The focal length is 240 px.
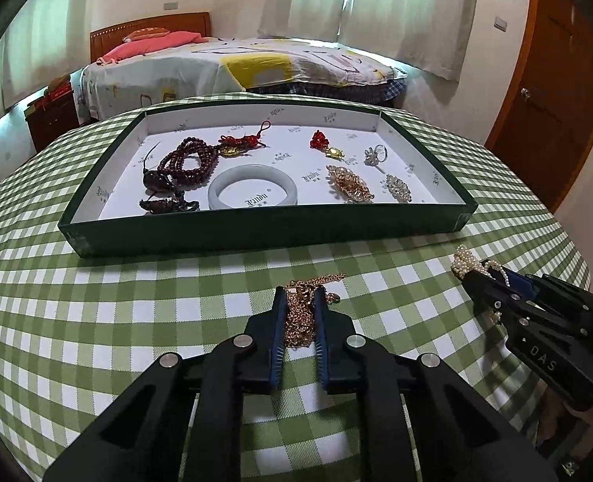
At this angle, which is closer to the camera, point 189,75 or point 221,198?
point 221,198

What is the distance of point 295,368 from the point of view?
0.353 feet

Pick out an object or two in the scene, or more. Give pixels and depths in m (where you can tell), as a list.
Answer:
- gold chain [300, 316]
- pale bangle [252, 187]
- red knot charm [320, 140]: 0.248 m
- gold brooch [349, 183]: 0.198 m
- ring [375, 155]
- green checked tablecloth [105, 316]: 0.105 m

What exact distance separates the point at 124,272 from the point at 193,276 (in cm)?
5.2

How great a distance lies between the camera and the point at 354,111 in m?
0.291

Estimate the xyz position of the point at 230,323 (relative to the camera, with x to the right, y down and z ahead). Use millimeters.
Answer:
(-35, 44, 119)

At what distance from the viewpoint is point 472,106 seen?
1.087m

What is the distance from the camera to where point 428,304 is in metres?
0.139

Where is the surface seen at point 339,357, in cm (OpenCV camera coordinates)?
(1.5, 4.0, 7.4)

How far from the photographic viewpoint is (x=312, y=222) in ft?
0.468

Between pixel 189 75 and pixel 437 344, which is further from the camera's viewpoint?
pixel 189 75

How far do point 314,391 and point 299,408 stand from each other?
12 millimetres

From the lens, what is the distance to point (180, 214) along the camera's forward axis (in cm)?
11.7

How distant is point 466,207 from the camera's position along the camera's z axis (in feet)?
0.530

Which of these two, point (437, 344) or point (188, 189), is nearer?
point (437, 344)

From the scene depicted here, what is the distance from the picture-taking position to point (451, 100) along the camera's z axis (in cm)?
115.9

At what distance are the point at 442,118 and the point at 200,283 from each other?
5.888 ft

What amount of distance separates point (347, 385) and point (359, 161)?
0.756 feet
